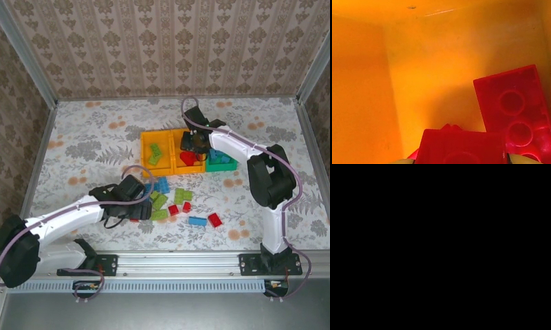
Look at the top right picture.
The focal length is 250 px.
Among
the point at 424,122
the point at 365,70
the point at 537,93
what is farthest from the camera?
the point at 424,122

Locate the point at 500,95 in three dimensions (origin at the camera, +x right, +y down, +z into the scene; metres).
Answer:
(0.030, 0.007, 0.127)

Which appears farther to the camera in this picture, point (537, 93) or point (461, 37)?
point (461, 37)

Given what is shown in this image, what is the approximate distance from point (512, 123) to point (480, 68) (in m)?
0.040

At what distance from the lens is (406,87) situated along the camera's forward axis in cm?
16.5

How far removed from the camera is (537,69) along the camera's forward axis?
0.453 ft

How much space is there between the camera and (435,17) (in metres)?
0.155

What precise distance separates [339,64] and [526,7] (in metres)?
0.103

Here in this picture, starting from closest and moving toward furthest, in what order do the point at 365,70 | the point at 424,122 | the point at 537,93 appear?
the point at 537,93 → the point at 365,70 → the point at 424,122

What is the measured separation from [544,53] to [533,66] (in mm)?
22

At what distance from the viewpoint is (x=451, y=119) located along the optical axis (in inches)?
6.19

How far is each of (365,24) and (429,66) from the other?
4.4 centimetres

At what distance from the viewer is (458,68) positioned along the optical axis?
153mm

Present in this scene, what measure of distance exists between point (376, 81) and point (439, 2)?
0.193 feet

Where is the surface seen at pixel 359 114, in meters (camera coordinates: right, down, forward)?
(-0.042, 0.017, 0.133)

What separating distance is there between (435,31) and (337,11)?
0.058 m

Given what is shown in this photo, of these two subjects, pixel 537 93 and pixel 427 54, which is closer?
pixel 537 93

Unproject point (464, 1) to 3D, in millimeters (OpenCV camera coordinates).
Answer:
(13, -45, 138)

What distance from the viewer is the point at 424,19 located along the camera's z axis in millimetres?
157

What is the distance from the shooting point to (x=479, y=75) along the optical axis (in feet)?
0.491

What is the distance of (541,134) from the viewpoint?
12.2 centimetres

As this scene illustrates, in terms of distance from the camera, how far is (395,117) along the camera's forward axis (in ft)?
0.542
